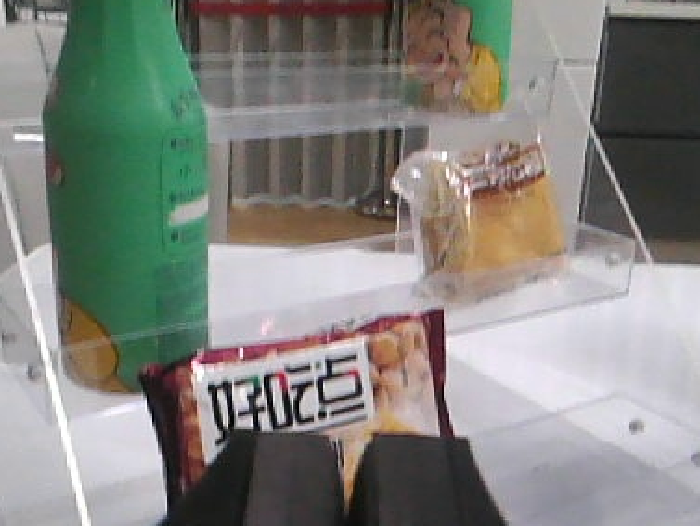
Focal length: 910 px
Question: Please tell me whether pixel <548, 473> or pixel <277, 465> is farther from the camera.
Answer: pixel <548, 473>

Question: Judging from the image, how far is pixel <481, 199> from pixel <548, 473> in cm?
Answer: 17.4

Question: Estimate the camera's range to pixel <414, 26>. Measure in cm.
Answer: 54.1

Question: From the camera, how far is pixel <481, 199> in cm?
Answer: 47.6

